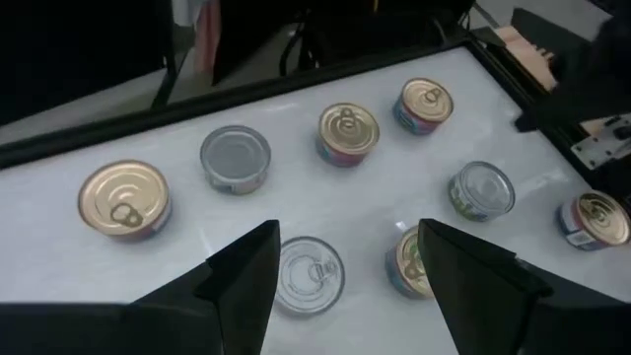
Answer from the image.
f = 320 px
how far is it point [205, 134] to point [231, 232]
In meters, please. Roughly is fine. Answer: The distance is about 0.15 meters.
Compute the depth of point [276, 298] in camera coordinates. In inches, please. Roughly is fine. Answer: Roughly 13 inches.
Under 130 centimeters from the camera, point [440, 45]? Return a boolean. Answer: True
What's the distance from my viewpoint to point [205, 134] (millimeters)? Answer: It's about 444 millimeters away.
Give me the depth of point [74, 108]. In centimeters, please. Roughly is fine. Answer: Roughly 133 centimeters from the viewpoint.
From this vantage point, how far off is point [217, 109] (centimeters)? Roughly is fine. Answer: The camera is 46 centimeters from point [217, 109].
